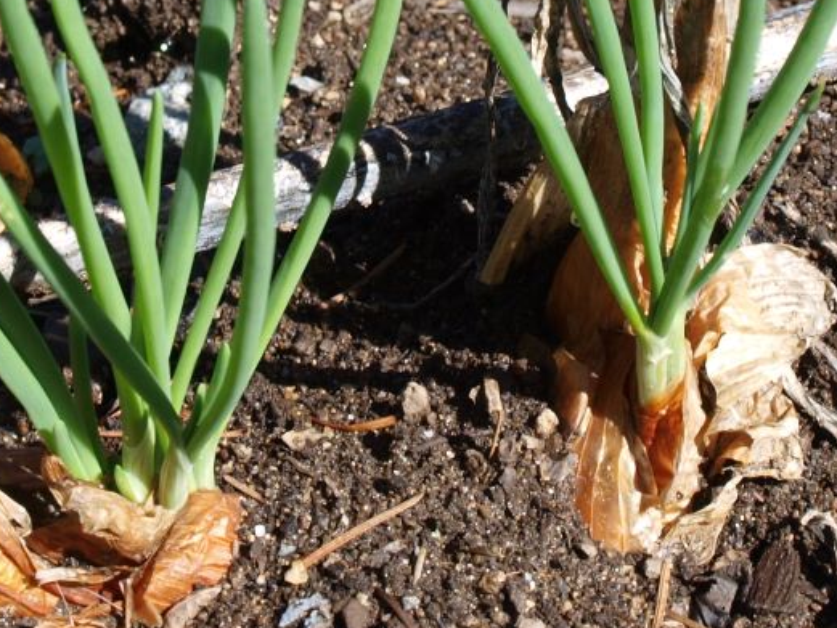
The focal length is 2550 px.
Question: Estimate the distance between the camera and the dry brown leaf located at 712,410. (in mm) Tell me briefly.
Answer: 604 millimetres, roughly.

